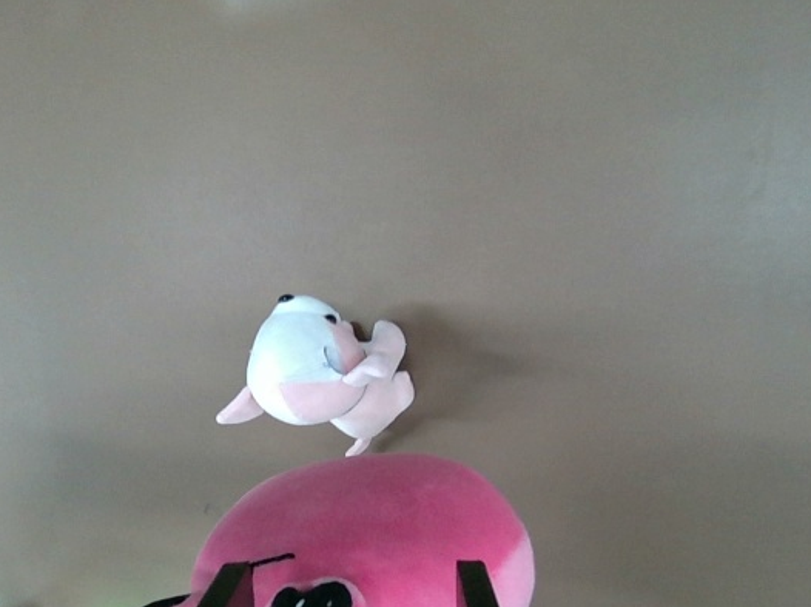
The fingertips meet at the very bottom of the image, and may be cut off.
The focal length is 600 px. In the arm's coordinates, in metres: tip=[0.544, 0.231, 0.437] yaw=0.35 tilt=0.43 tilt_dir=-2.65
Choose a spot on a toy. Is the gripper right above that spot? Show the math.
Toy: pixel (389, 576)
Where the gripper would land: (434, 501)
Offset right in the picture ≈ -0.005 m
Offset up in the picture ≈ -0.017 m
Picture right, in the arm's axes = (cos(yaw), sin(yaw)) = (cos(0.35), sin(0.35)) = (0.939, 0.343)
Picture up, in the arm's axes = (-sin(yaw), cos(yaw)) = (-0.343, 0.939)
Move = offset right × picture right + offset up × picture up = -0.005 × (0.939, 0.343) + (-0.017) × (-0.343, 0.939) = (0.001, -0.018) m
Target = tip + move = (0.544, 0.231) + (0.001, -0.018) = (0.545, 0.213) m
Distance to move = √(0.001² + (-0.018)²) = 0.018 m
Lined up (within 0.02 m)? 0.018 < 0.02, so yes
